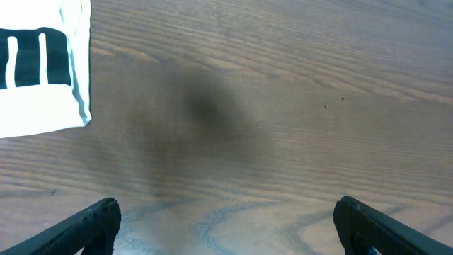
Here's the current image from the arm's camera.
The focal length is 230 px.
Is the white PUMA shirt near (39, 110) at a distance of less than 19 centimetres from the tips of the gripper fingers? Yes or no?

no

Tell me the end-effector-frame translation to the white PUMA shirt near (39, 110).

left: 20.8 centimetres, down: 2.0 centimetres, forward: 16.2 centimetres

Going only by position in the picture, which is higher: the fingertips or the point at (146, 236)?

the fingertips

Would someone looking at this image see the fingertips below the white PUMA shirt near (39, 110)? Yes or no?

yes

